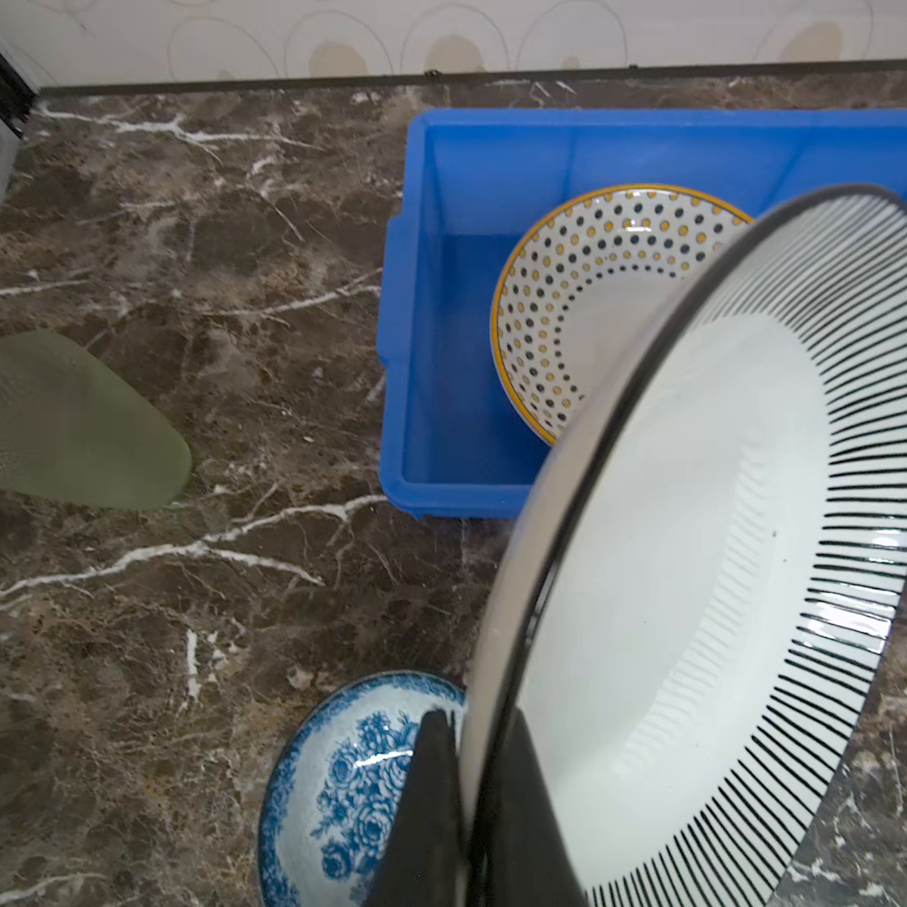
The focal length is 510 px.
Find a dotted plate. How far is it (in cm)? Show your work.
Location: (607, 253)
Endpoints: (501, 382), (675, 186)
Apparent size = √((675 − 501)² + (382 − 186)²) = 262 px
Real size ≈ 18.3 cm
Distance from the camera = focal length × real size ÷ apparent size = 510 × 18.3 ÷ 262 = 35.6 cm
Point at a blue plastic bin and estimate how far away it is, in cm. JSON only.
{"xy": [496, 165], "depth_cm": 35.0}
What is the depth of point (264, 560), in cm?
34.8
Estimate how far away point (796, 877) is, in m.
0.29
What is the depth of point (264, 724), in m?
0.32
